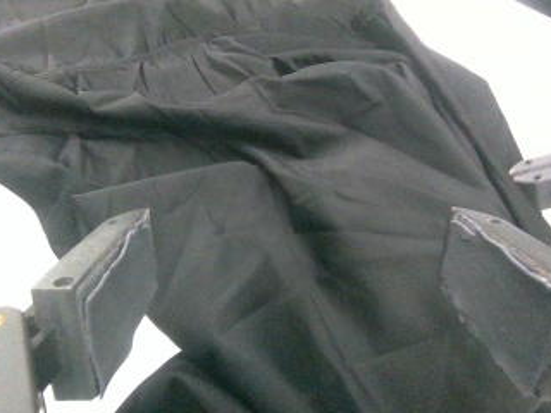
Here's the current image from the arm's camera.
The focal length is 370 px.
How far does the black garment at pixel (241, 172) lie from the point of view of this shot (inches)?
6.4 in
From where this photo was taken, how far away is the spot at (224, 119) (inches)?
6.6 in
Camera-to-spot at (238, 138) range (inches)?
6.8 in
